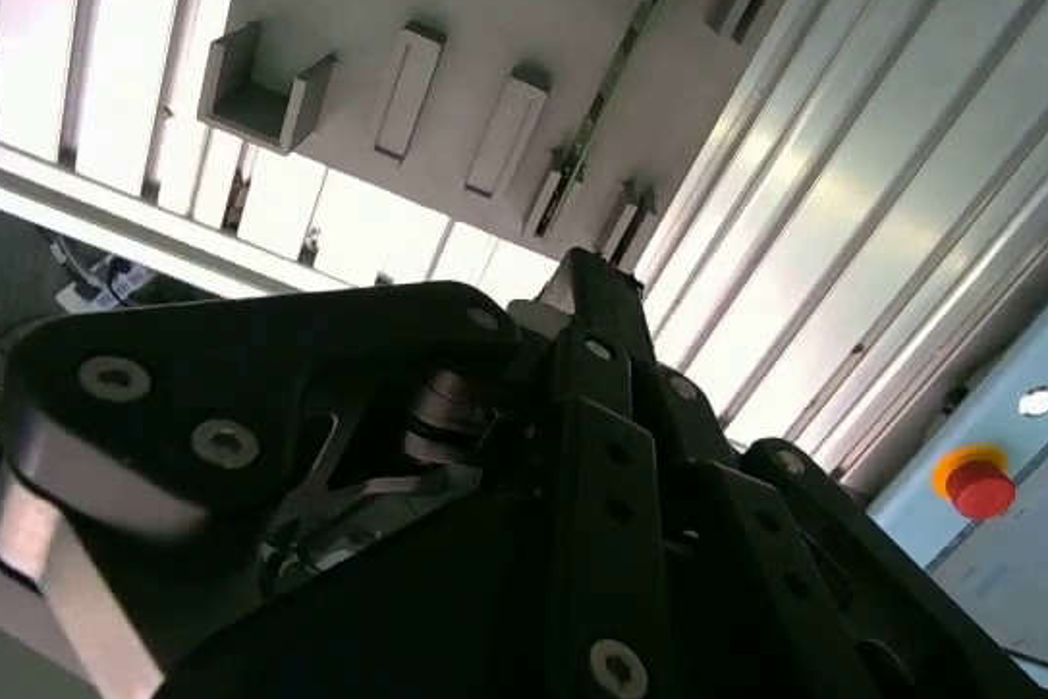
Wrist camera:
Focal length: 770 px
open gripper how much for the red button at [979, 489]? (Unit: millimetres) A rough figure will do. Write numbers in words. thirty-one millimetres
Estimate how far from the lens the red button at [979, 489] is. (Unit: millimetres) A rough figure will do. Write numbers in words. three hundred sixty-nine millimetres
